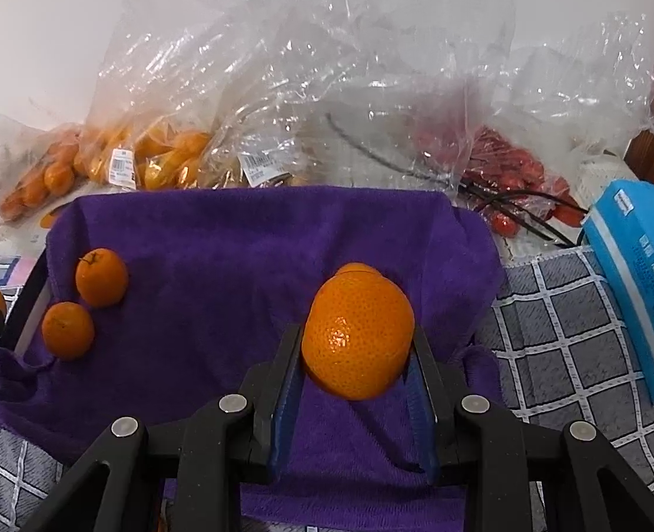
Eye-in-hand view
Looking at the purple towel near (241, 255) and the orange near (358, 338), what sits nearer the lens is the orange.
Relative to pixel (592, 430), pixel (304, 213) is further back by 20 centimeters.
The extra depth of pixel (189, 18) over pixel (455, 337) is 6 centimeters.
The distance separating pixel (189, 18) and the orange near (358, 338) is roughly 31 centimeters.
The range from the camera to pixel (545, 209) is 26 centimeters.
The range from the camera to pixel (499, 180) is 27 centimeters.
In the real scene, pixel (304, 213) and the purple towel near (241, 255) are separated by 6 centimeters, point to point.
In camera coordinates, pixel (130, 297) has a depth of 24 centimeters.
